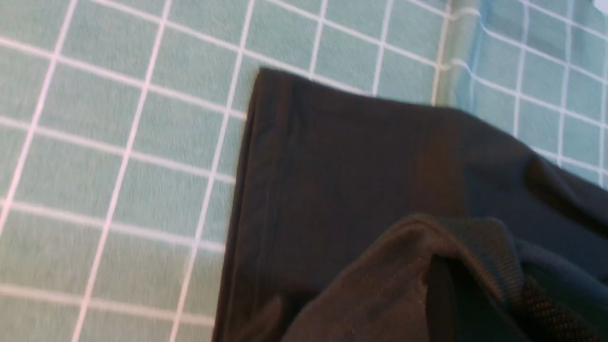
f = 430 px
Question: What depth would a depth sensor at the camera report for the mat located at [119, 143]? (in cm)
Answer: 23.8

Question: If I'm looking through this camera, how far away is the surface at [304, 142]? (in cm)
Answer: 26.9

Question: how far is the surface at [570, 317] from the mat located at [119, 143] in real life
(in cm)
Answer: 22.5

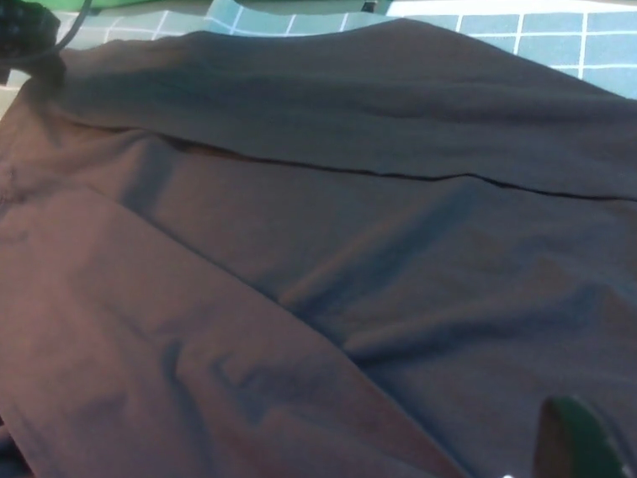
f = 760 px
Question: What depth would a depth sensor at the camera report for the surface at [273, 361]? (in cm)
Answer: 43.0

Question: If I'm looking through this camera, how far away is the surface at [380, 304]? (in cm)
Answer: 44.2

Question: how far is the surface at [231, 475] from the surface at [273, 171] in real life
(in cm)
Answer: 22.0

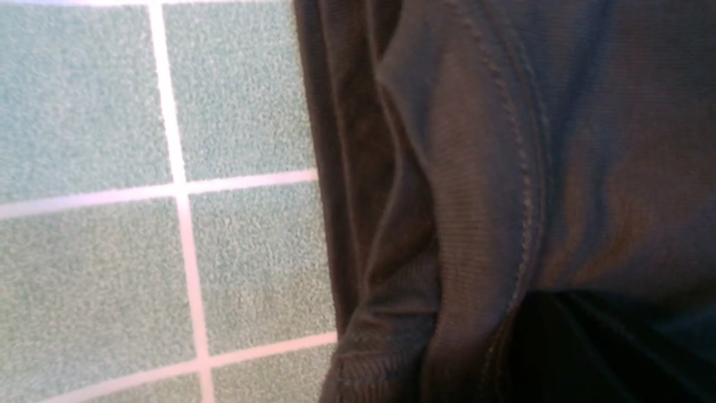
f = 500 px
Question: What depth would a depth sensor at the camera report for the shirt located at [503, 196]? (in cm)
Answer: 9.4

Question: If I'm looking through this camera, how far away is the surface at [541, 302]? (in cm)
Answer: 11.1

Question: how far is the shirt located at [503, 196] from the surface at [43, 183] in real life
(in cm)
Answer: 8.8

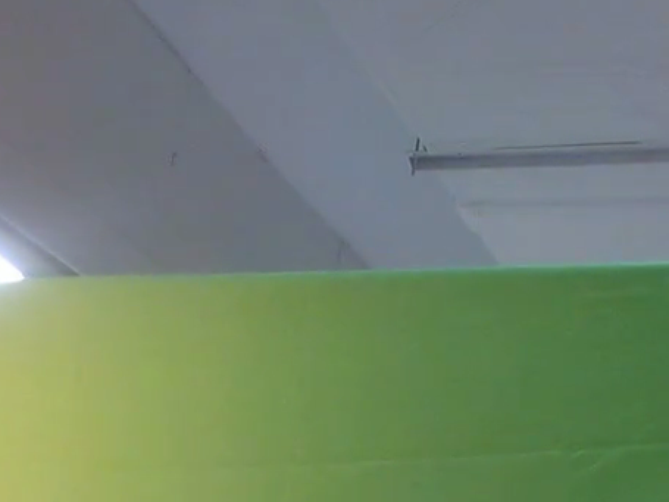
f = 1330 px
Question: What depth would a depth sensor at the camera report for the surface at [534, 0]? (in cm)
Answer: 262.4

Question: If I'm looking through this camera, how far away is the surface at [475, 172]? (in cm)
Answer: 327.7

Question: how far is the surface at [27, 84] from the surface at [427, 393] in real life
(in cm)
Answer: 206.5

